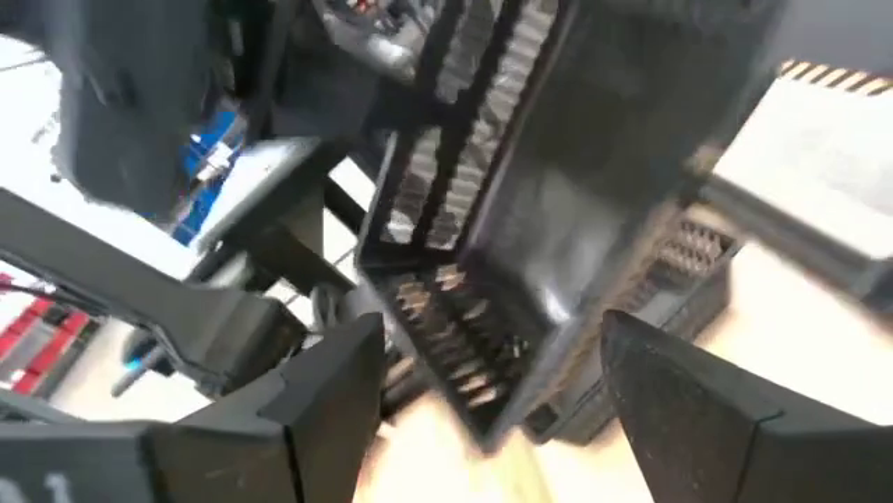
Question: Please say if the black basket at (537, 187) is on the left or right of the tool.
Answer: right

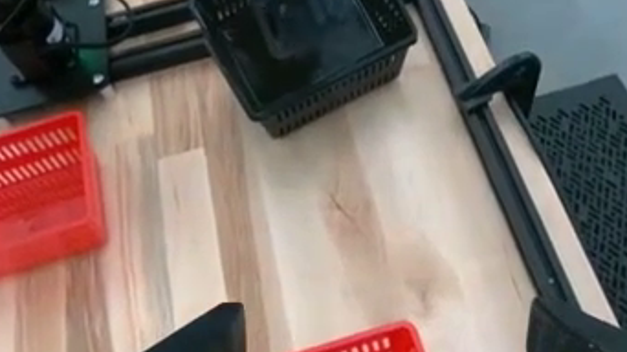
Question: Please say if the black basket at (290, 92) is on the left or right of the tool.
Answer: left

